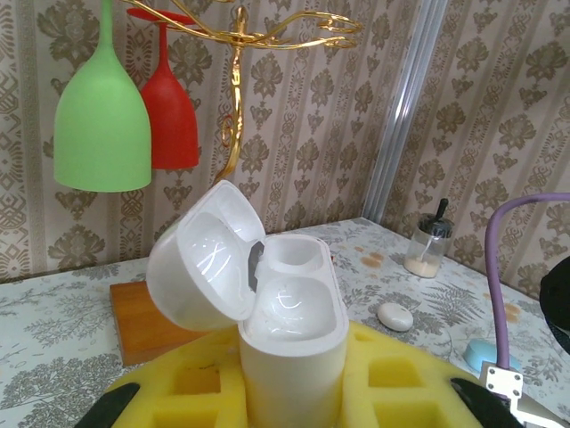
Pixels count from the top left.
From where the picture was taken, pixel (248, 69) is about 55.2 centimetres away.
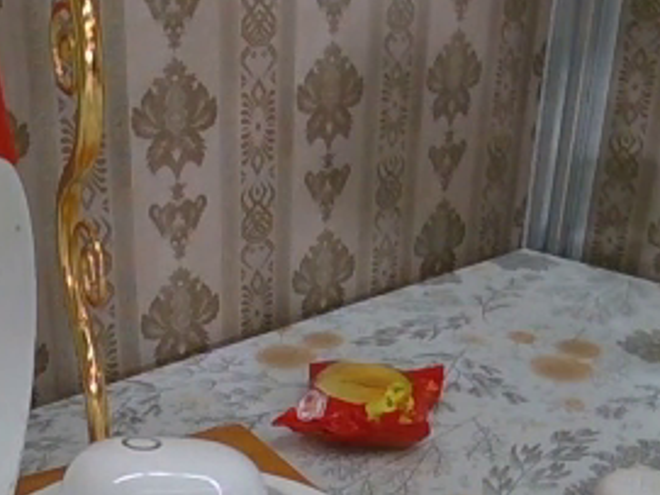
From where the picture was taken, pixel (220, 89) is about 63.9 centimetres away.
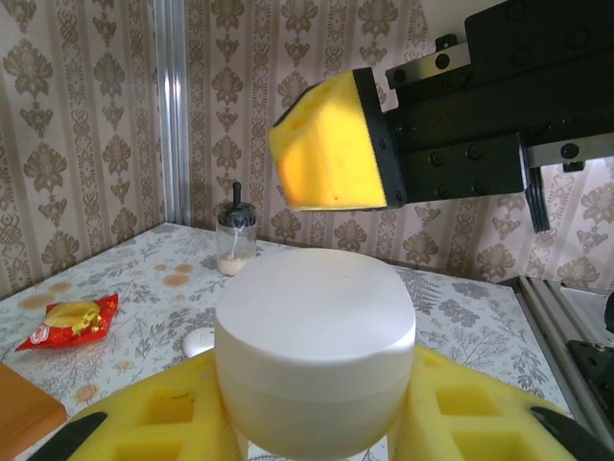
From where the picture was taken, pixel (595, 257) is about 65.3 centimetres away.
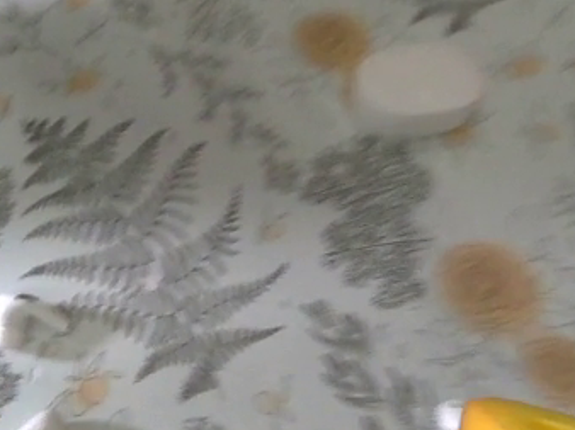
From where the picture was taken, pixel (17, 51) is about 33.0 centimetres away.
